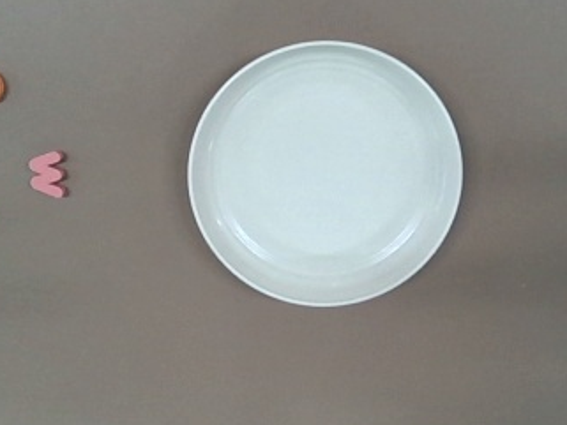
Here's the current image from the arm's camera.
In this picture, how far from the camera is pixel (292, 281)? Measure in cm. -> 53.1 cm.
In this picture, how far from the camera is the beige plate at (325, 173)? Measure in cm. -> 51.5 cm.
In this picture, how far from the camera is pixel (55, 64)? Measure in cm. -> 50.2 cm.
